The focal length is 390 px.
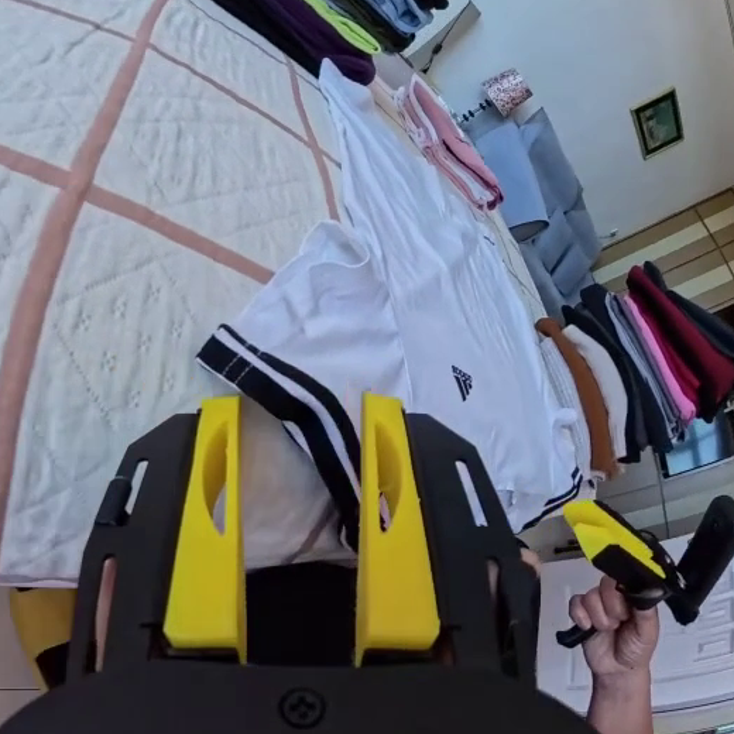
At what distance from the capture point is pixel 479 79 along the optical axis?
7.554ft

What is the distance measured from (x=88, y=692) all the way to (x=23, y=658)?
77.3cm

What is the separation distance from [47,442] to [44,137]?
16.0cm

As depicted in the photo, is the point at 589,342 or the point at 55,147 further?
the point at 589,342

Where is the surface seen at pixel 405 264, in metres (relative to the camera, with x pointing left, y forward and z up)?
(-0.044, 0.426, 0.110)

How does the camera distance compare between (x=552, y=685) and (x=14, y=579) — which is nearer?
(x=14, y=579)

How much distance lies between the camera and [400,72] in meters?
1.39

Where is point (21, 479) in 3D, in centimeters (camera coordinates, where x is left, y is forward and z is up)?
(13.8, 11.4, -4.4)

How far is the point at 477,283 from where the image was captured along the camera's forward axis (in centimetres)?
65.7

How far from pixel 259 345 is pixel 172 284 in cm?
5.9

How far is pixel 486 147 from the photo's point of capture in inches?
98.55

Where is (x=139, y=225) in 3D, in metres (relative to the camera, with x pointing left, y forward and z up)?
(0.114, 0.175, 0.077)

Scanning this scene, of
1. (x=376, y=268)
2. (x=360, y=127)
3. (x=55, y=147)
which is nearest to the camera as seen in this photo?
(x=55, y=147)

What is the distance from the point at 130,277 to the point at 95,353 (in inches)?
1.70

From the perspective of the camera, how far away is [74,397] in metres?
0.13

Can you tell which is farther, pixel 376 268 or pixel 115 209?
pixel 376 268

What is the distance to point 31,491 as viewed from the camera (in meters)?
0.12

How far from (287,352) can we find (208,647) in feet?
0.62

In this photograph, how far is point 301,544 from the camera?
0.834ft

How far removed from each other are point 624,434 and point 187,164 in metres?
0.95

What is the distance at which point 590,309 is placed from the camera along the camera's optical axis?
89.3 centimetres

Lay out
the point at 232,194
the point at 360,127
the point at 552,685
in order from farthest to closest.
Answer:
the point at 552,685
the point at 360,127
the point at 232,194

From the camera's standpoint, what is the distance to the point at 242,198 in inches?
9.90
